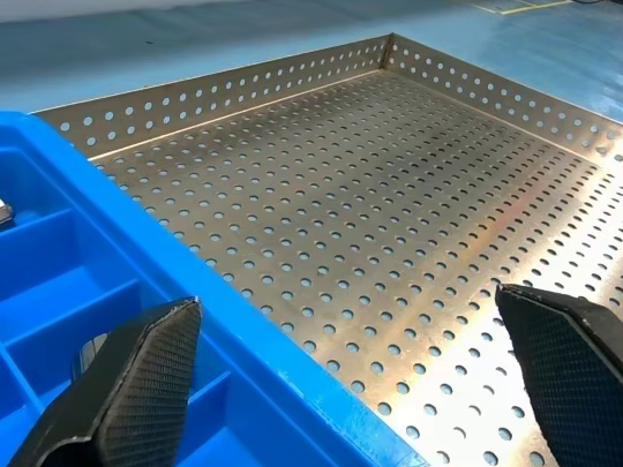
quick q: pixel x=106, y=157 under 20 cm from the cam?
No
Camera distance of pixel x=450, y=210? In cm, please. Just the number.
32.1
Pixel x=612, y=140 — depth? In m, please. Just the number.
0.415
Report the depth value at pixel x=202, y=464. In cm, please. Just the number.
15.9
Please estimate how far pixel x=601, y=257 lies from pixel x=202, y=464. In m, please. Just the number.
0.288
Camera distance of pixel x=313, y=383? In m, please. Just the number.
0.131
